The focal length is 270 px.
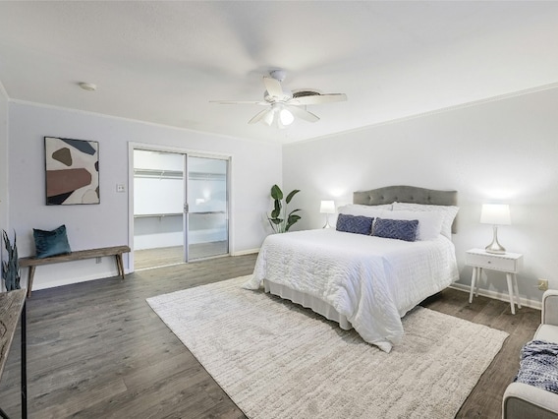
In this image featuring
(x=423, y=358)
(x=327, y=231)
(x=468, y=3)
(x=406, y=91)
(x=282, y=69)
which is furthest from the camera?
(x=327, y=231)

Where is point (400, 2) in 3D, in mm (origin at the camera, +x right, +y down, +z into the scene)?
(750, -1286, 1741)

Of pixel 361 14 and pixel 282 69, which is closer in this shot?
pixel 361 14

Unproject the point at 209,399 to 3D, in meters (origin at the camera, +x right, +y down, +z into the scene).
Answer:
(-0.44, 1.19, 1.69)

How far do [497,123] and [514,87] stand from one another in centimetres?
44

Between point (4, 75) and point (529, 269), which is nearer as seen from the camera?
point (4, 75)

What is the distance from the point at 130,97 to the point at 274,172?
141 inches

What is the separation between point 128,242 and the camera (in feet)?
13.9

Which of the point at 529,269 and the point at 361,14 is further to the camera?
the point at 529,269

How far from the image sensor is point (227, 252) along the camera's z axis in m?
5.69

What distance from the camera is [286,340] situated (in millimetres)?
2366

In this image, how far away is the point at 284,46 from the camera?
7.15 feet

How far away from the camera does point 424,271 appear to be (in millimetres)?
3001

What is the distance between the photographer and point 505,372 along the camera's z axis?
203 centimetres

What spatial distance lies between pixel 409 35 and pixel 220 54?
58.1 inches

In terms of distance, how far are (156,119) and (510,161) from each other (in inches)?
190

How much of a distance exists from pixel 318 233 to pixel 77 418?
2973 mm

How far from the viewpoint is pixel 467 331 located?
259 centimetres

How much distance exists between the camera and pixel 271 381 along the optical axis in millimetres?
1857

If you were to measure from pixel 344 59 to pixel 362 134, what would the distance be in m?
2.58

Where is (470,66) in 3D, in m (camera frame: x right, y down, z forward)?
(1.76, -1.32, 2.61)

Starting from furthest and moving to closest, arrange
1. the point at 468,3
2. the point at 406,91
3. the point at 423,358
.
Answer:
the point at 406,91
the point at 423,358
the point at 468,3

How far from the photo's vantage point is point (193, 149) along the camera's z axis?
16.3ft
